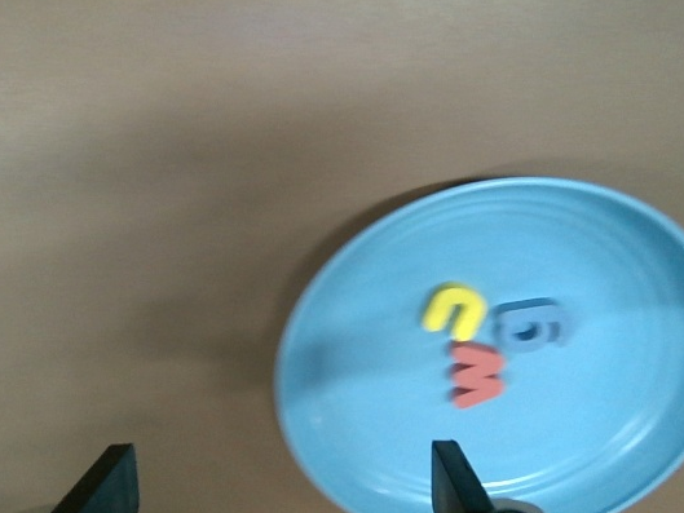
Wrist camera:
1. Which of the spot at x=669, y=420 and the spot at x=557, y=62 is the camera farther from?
The spot at x=669, y=420
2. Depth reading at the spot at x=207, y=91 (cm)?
Approximately 20 centimeters
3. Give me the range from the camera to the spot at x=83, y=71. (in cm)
Approximately 20 centimeters
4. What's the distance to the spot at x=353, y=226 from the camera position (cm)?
Approximately 22 centimeters
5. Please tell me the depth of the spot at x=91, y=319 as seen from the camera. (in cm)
Approximately 24 centimeters
